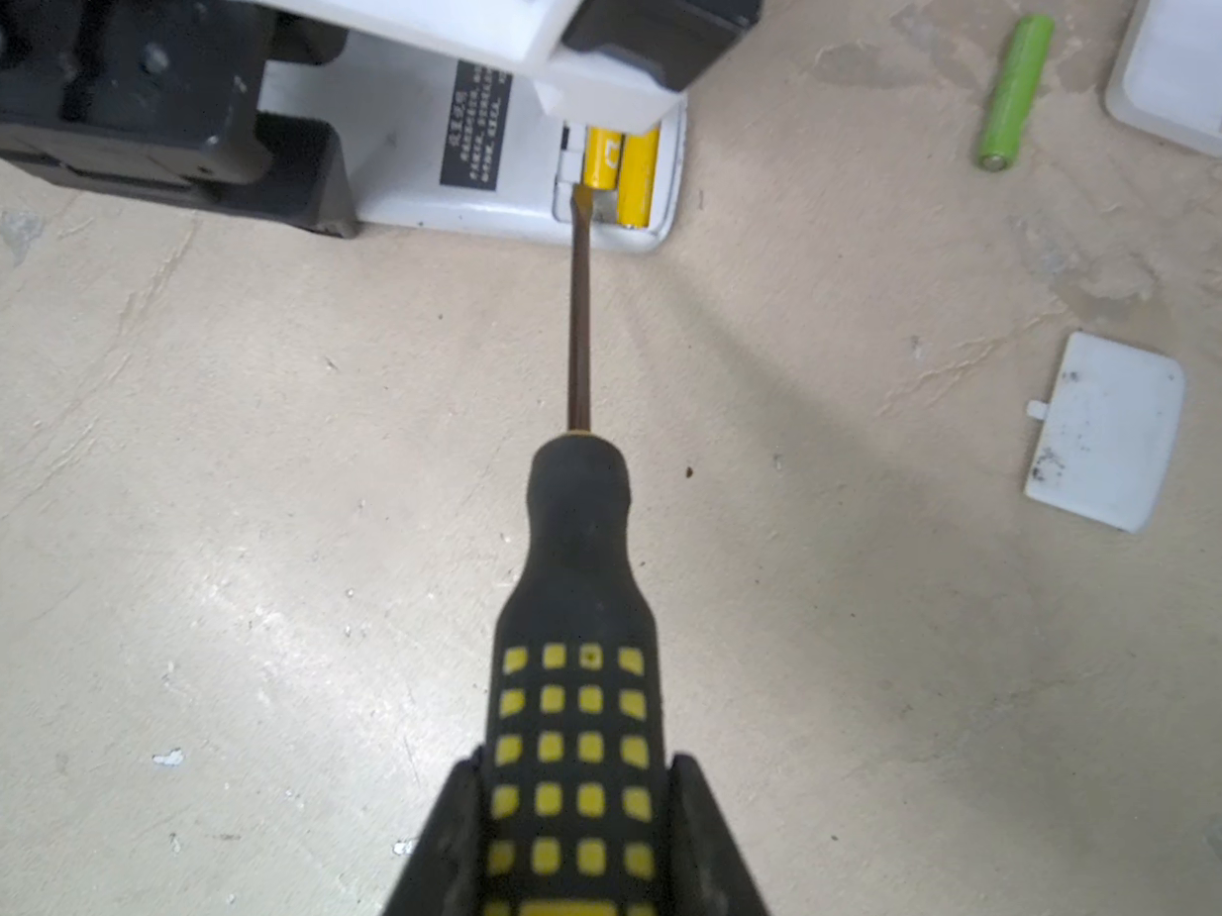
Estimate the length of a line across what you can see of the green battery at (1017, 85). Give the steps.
Physical size: about 4.6 cm
Opposite edges: (992, 172), (1038, 14)
Apparent size = sqrt((1038 - 992)^2 + (172 - 14)^2) = 165 px
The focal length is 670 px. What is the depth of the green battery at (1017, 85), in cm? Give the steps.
Depth = focal length * physical size / apparent size = 670 * 4.6 / 165 = 18.7 cm
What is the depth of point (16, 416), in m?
0.220
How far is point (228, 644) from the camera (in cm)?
21.0
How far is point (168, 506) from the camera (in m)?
0.214
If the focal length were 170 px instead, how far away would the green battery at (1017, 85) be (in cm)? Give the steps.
Depth = focal length * physical size / apparent size = 170 * 4.6 / 165 = 4.7 cm
